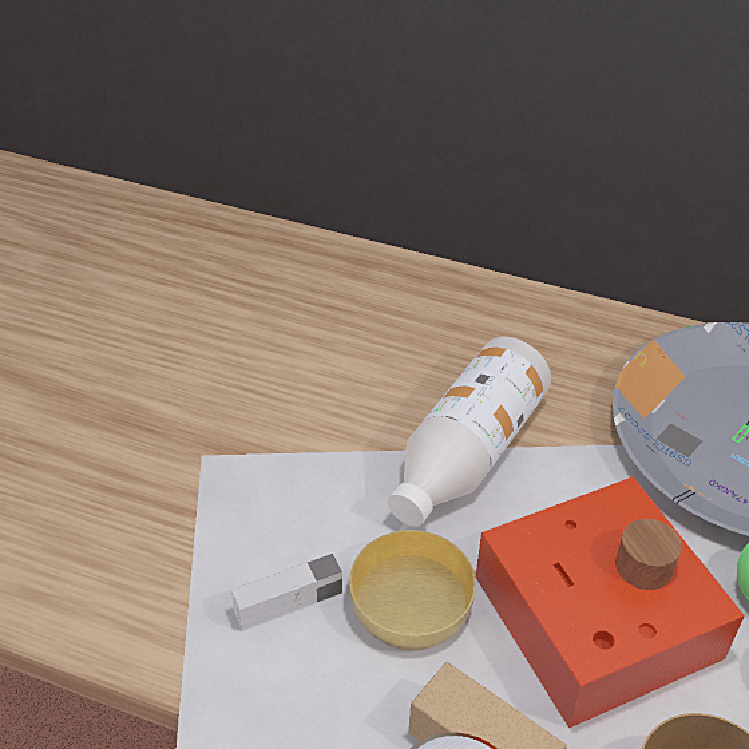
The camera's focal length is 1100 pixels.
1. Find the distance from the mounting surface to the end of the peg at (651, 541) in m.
Roughly 0.026 m
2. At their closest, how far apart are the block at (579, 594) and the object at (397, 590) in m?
Roughly 0.009 m
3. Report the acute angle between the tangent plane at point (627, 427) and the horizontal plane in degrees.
Roughly 34°
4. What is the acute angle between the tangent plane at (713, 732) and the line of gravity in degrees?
Roughly 2°
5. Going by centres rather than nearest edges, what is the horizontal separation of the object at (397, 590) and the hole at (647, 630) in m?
Roughly 0.155 m
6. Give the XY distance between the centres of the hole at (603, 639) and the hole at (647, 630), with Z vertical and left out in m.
Roughly 0.029 m
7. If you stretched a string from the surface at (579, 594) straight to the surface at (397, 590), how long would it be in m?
Roughly 0.130 m
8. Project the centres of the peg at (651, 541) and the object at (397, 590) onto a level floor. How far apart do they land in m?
Roughly 0.152 m
